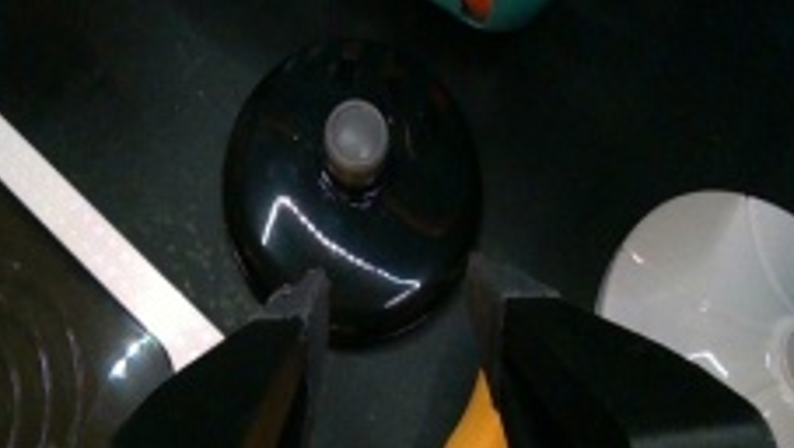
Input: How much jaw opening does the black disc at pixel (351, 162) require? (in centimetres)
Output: My estimate is 11.0 centimetres.
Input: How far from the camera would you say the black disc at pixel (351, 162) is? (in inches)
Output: It's roughly 8.8 inches from the lens.
